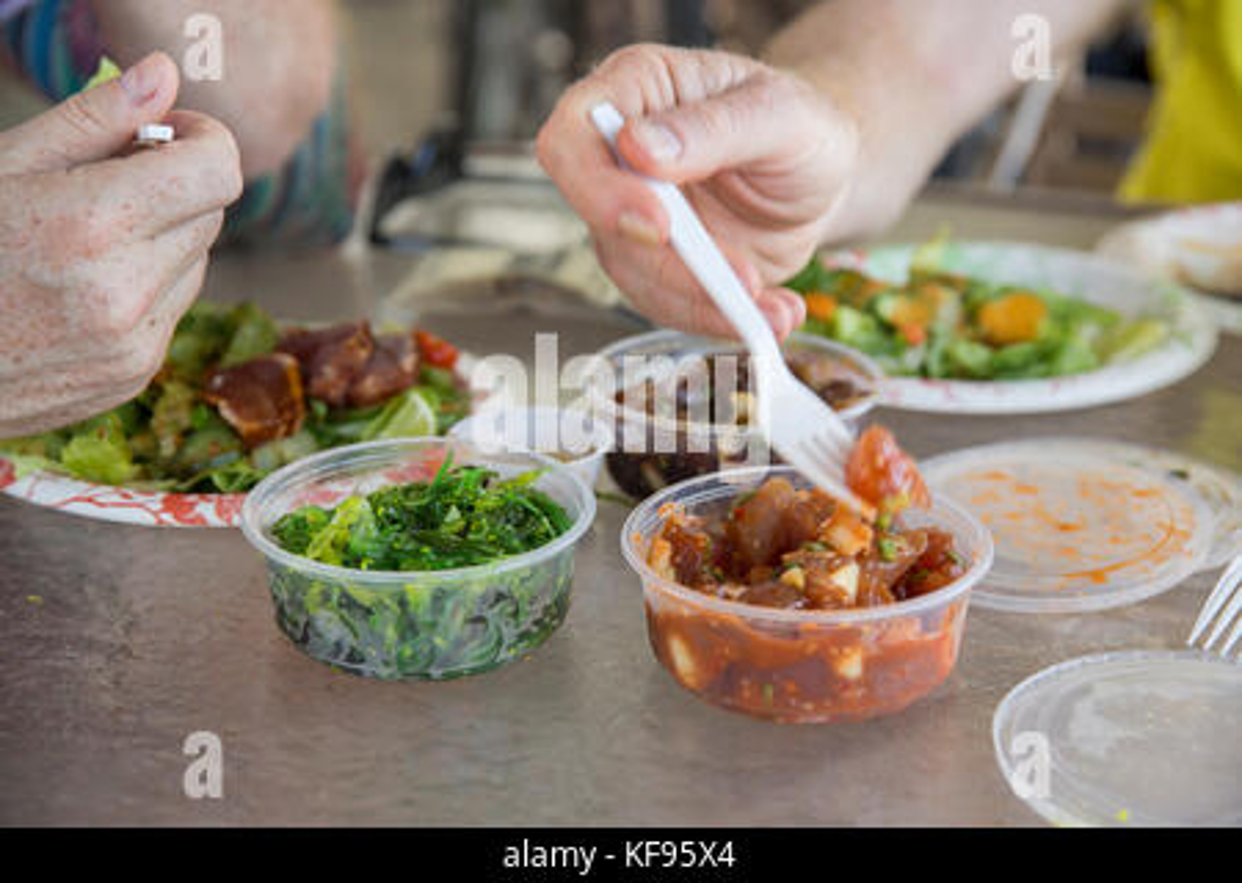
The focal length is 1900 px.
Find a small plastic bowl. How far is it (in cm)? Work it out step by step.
Pixel: (801, 638)
Edge pixels: (647, 600), (956, 649)
Span in pixels = sqrt((956 - 647)^2 + (649 - 600)^2) = 313 px
Real span: about 9.4 cm
Depth = focal length * real span / span in pixels = 1900 * 9.4 / 313 = 57.1 cm
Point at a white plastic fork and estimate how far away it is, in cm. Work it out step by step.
Pixel: (774, 379)
Edge pixels: (608, 108), (862, 511)
Span in pixels = sqrt((862 - 608)^2 + (511 - 108)^2) = 476 px
Real span: about 15.9 cm
Depth = focal length * real span / span in pixels = 1900 * 15.9 / 476 = 63.5 cm
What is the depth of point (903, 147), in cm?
92.8
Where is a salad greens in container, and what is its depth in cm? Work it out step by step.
Pixel: (420, 556)
Edge pixels: (266, 556), (572, 550)
Span in pixels = sqrt((572 - 266)^2 + (556 - 550)^2) = 306 px
Real span: about 9.7 cm
Depth = focal length * real span / span in pixels = 1900 * 9.7 / 306 = 60.2 cm
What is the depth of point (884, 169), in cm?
91.6
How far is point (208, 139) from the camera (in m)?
0.614
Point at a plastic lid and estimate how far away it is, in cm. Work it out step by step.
Pixel: (1075, 522)
Edge pixels: (923, 473), (1207, 553)
Span in pixels = sqrt((1207 - 923)^2 + (553 - 473)^2) = 295 px
Real span: about 10.8 cm
Depth = focal length * real span / span in pixels = 1900 * 10.8 / 295 = 69.6 cm
